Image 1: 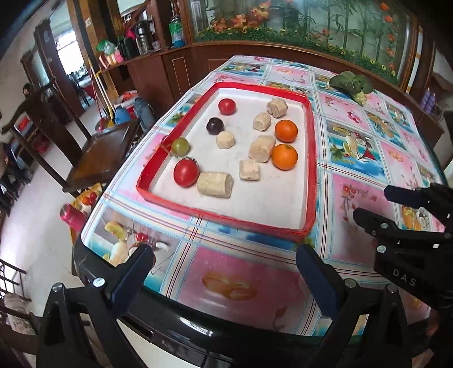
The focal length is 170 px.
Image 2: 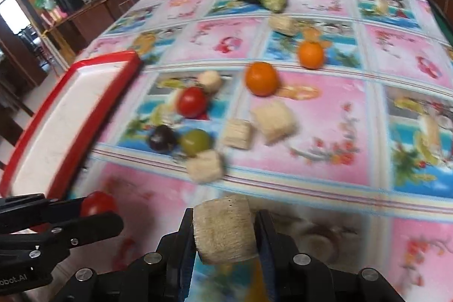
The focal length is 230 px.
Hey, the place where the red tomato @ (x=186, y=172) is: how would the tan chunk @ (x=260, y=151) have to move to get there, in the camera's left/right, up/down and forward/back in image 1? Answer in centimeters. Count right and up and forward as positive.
[-8.9, -2.8, -1.2]
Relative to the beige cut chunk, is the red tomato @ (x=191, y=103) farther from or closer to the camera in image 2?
farther
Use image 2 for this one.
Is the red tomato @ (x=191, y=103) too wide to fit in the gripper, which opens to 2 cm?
Yep
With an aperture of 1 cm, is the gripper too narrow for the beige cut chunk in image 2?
Yep
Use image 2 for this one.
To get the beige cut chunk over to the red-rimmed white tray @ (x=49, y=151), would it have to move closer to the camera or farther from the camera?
farther
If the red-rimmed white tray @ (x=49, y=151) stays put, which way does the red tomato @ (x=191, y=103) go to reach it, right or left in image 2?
left
